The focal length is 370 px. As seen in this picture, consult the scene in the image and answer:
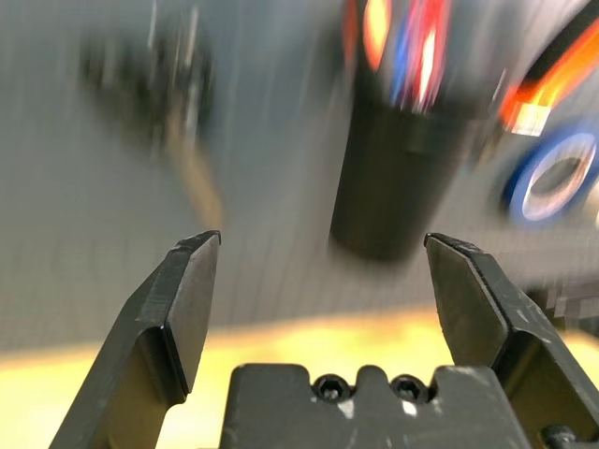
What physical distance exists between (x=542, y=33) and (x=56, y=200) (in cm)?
38.3

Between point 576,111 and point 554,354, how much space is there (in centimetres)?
38.1

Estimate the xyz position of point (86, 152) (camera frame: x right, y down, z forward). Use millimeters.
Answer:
(-135, -46, 237)

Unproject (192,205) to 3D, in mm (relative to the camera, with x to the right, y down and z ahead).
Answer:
(-81, -14, 286)

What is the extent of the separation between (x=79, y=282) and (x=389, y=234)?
0.250m

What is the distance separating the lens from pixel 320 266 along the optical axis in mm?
378

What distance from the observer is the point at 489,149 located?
33.7 centimetres

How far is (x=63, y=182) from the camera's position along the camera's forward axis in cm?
24.5

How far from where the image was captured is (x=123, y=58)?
0.604 ft

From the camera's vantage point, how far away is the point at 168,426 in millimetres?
325

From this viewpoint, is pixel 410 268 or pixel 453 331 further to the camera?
pixel 410 268

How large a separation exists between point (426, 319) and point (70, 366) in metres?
0.412

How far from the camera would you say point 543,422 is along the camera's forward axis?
71 millimetres

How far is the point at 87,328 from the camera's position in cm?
33.5

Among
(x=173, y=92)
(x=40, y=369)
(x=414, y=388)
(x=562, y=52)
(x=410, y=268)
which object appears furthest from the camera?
(x=410, y=268)

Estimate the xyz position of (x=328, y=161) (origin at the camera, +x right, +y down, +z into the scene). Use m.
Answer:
(0.026, -0.051, 0.299)

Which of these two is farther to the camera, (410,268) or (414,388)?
(410,268)

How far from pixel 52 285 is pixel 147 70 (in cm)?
20.5

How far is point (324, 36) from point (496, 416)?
0.774 ft

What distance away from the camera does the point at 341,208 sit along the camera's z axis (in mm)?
234

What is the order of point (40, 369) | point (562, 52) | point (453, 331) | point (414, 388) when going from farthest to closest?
point (40, 369), point (562, 52), point (453, 331), point (414, 388)

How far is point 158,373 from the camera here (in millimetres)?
82

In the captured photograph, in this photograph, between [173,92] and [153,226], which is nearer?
[173,92]
